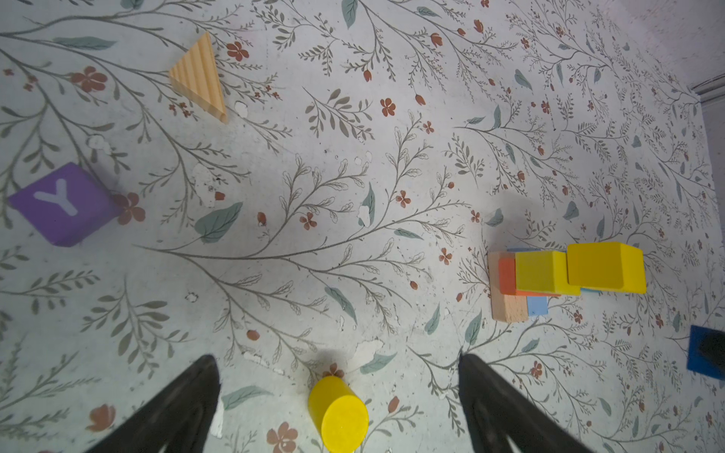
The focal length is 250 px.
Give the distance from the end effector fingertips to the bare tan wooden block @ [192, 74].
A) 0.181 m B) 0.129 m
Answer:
A)
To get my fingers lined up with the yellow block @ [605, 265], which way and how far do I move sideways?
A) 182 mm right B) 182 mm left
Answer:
A)
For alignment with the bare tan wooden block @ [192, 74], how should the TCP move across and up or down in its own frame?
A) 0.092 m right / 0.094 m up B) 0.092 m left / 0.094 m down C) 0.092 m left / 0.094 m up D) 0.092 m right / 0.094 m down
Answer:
C)
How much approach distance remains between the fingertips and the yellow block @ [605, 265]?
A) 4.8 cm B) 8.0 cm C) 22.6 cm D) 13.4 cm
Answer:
B)
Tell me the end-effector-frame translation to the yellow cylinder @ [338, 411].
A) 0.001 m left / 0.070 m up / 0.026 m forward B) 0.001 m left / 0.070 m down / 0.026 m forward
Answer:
B)
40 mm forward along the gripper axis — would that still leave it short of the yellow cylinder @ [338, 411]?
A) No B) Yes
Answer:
A)
